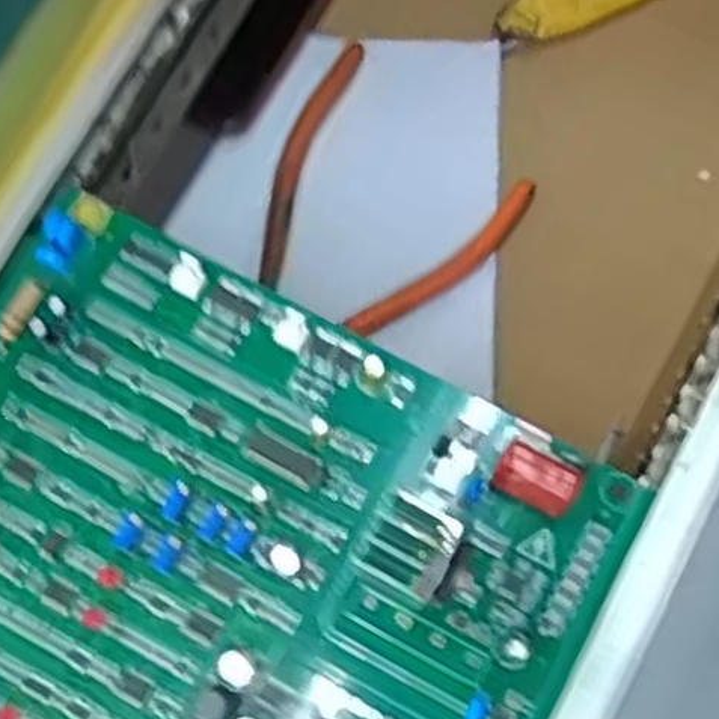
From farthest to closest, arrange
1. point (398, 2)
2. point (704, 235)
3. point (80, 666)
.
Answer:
1. point (398, 2)
2. point (704, 235)
3. point (80, 666)

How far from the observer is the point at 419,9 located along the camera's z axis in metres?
0.531

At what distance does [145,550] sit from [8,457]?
0.047m

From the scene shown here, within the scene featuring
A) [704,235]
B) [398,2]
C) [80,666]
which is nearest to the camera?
[80,666]

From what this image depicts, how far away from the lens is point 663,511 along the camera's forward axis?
294mm

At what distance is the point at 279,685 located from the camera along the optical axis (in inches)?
11.26

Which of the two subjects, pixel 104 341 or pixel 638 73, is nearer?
pixel 104 341

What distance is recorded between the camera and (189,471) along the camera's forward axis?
11.86 inches

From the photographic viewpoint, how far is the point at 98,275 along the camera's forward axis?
1.040 ft

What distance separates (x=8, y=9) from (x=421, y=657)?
0.237 metres

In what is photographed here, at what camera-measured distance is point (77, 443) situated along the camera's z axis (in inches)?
11.98

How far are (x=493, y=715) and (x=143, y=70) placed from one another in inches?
8.34

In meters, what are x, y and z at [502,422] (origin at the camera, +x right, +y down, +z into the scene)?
(0.039, 0.018, 0.302)

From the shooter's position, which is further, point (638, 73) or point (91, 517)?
point (638, 73)

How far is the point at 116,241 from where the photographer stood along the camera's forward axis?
320 millimetres

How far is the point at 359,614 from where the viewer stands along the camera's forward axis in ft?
0.956

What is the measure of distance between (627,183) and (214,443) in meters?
0.211

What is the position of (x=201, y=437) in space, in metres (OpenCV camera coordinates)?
(-0.044, 0.022, 0.304)

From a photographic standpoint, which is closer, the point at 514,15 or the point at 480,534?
the point at 480,534

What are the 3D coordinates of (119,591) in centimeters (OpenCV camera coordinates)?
(-6.4, 6.2, 29.3)

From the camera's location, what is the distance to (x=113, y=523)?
0.977 ft

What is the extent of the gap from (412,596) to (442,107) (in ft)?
0.705

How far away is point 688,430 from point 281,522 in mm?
114
